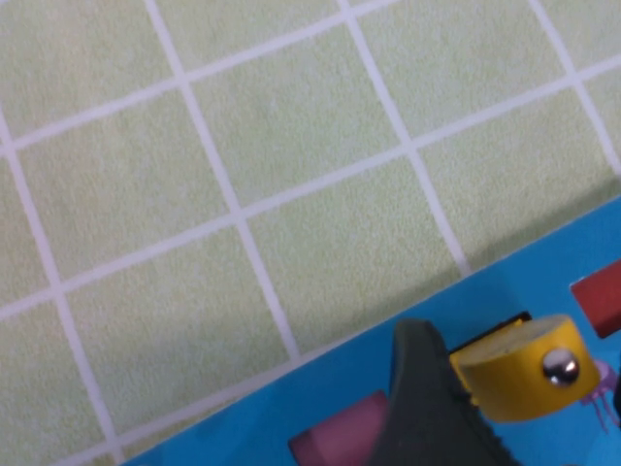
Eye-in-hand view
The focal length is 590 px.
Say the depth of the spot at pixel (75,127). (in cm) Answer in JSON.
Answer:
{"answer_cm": 15.2}
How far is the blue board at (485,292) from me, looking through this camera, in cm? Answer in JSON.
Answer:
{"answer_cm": 13.8}
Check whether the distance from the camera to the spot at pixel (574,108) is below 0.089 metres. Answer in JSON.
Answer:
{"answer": false}
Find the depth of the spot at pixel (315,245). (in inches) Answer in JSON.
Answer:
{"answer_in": 5.8}
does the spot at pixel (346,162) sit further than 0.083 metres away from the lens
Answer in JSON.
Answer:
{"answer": true}
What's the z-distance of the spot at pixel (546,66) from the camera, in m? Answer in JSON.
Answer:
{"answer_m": 0.154}
